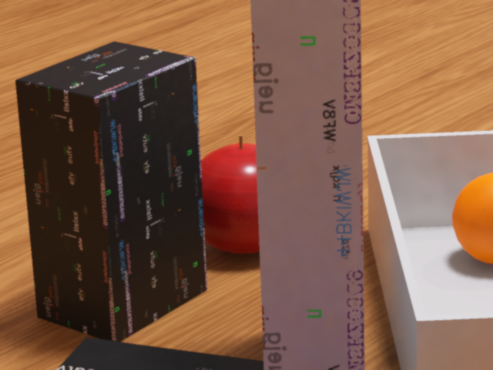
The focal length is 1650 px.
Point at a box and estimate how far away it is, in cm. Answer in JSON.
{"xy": [113, 188], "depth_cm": 104.5}
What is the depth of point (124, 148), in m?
1.045
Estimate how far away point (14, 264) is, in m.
1.202
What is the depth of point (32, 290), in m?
1.161
